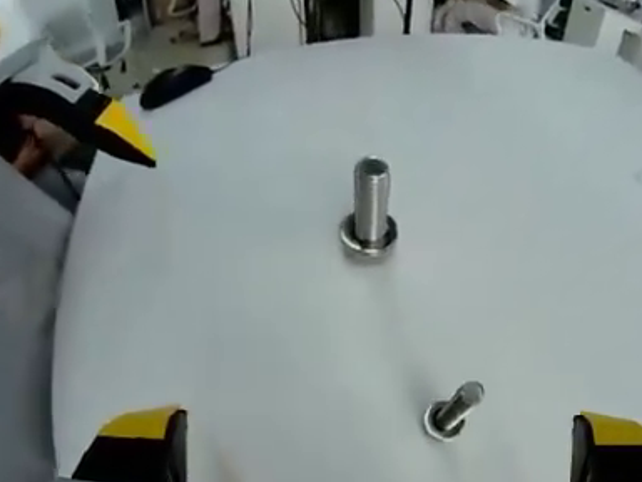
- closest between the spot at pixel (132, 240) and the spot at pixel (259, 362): The spot at pixel (259, 362)
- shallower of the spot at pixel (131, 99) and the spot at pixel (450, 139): The spot at pixel (450, 139)
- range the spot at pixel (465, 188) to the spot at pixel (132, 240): 269 millimeters
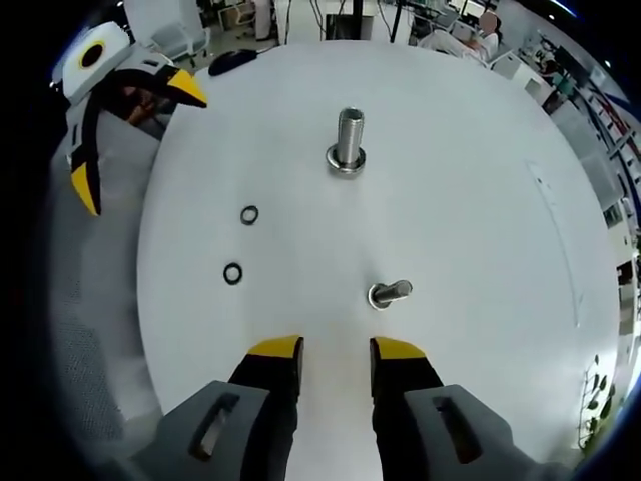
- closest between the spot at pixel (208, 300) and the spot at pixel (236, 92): The spot at pixel (208, 300)
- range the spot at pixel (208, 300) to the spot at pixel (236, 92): 304 millimeters
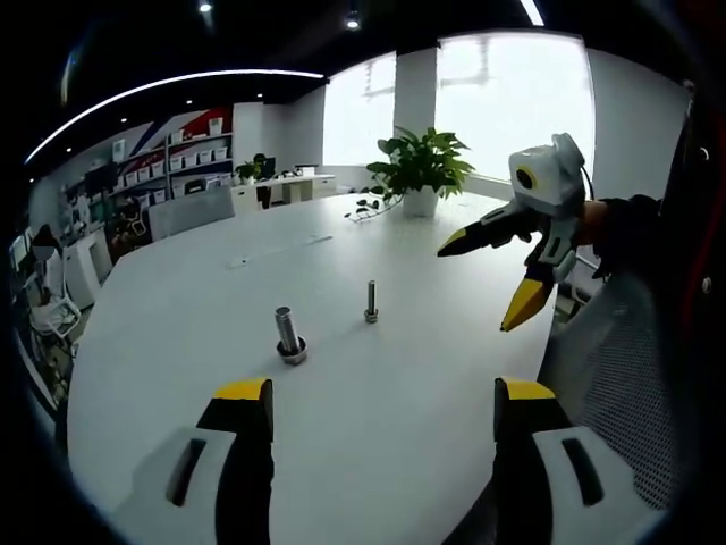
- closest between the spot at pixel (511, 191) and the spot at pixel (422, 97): The spot at pixel (511, 191)
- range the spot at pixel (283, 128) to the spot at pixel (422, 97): 3275 millimeters
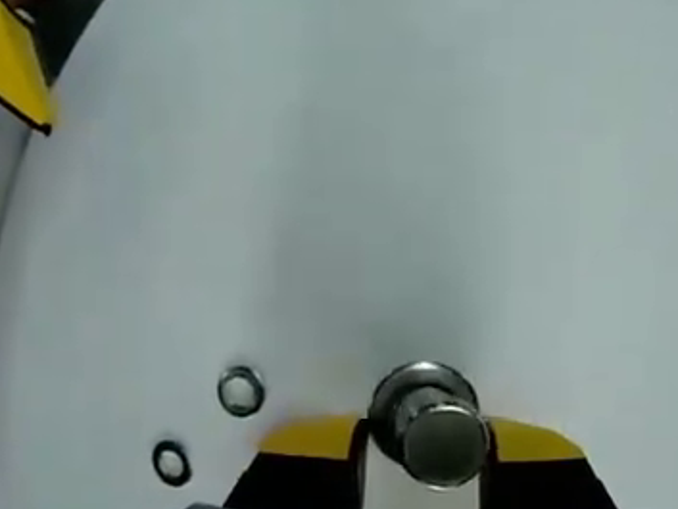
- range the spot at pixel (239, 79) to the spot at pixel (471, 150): 116 millimeters
